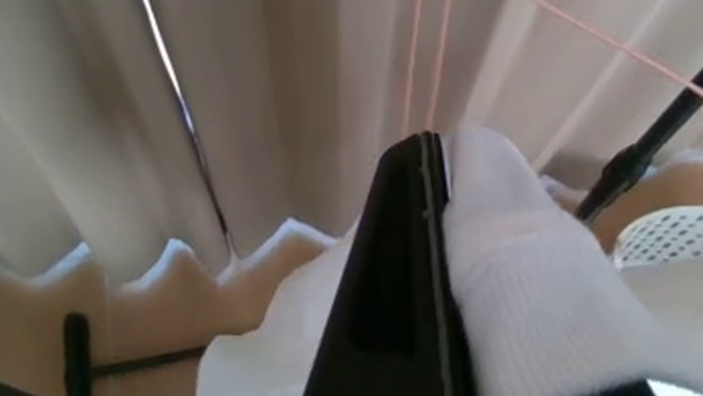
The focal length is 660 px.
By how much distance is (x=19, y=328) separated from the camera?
4.391 ft

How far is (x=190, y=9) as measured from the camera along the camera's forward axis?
0.715 m

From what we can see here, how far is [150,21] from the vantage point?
711mm

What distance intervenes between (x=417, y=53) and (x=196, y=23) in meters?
0.321

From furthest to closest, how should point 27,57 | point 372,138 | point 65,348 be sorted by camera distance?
1. point 65,348
2. point 372,138
3. point 27,57

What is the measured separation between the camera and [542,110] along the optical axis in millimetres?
1123

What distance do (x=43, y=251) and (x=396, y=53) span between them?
2.503ft

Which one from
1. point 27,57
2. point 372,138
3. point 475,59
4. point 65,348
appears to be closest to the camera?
point 27,57

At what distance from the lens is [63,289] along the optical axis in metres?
1.374

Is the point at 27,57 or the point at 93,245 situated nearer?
the point at 27,57

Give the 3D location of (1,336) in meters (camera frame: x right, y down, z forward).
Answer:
(-0.674, 0.267, 1.329)

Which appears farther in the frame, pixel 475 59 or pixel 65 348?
pixel 65 348

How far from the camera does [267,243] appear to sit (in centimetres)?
143.4

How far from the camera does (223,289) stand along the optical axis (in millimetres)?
1390

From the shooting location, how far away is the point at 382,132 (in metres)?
1.088

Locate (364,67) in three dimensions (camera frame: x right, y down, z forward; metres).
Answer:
(0.019, -0.178, 0.898)

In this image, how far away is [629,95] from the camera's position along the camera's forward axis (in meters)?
1.138

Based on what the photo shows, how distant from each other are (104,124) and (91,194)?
158 millimetres

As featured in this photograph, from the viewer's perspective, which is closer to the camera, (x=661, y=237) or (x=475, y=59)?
(x=475, y=59)

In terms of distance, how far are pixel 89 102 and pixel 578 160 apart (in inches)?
37.47

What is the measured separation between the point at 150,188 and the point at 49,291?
44.9 centimetres

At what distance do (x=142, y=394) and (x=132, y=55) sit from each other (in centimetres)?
77.1

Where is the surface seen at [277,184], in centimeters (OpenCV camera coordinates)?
(-13.0, -2.5, 120.4)
